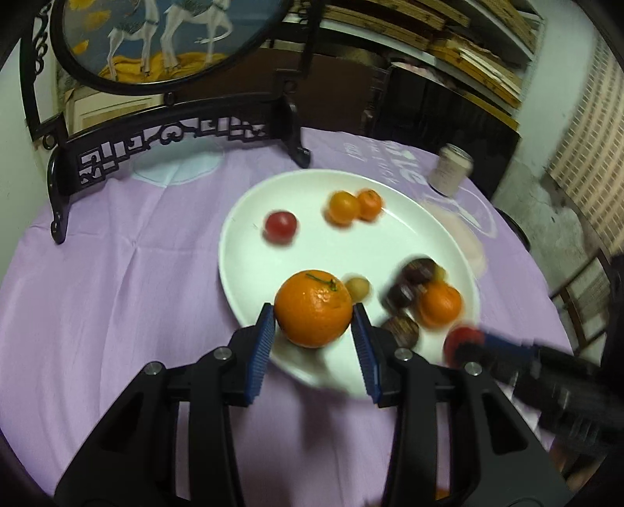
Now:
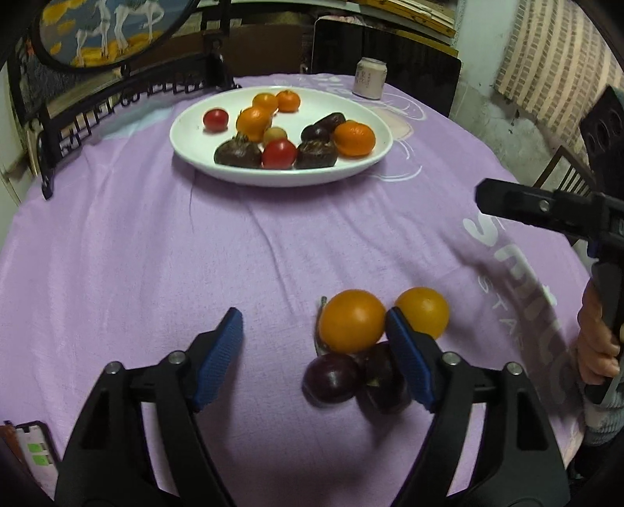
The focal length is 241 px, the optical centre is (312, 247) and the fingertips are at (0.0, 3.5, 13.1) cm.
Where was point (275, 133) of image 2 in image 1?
[359, 287]
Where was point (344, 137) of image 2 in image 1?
[433, 308]
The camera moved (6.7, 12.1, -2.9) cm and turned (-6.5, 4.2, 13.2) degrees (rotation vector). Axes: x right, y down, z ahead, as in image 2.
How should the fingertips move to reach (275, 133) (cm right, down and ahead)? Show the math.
In image 1: (359, 287)
Lens distortion: too large to triangulate
Depth ≈ 22.8 cm
Right of the camera ≈ -3.8 cm
Down from the camera ≈ -11.7 cm
From the fingertips = (right, down, depth) − fingertips = (-3.8, -11.7, 22.8) − (0.0, 3.5, 13.1) = (-3.8, -15.2, 9.7) cm
Is that point where the fingertips would close? no
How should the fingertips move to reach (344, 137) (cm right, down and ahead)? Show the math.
In image 1: (433, 308)
Lens distortion: too large to triangulate
Depth ≈ 22.7 cm
Right of the camera ≈ 3.3 cm
Down from the camera ≈ -11.2 cm
From the fingertips = (right, down, depth) − fingertips = (3.3, -11.2, 22.7) − (0.0, 3.5, 13.1) = (3.3, -14.7, 9.6) cm
Is that point where the fingertips would close? no
